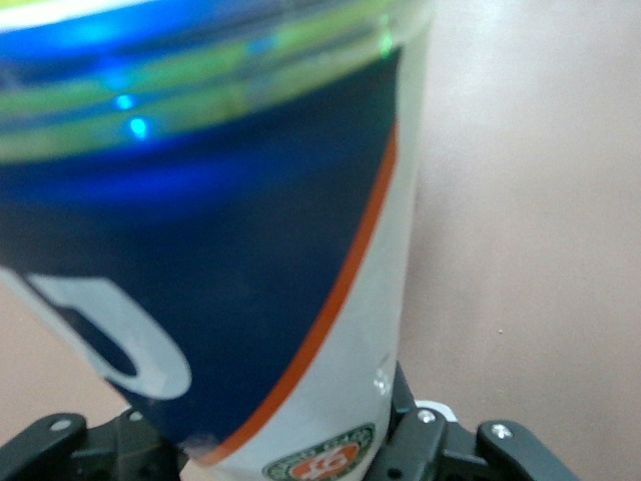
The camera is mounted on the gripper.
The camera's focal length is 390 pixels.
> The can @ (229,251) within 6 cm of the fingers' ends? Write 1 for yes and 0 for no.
0
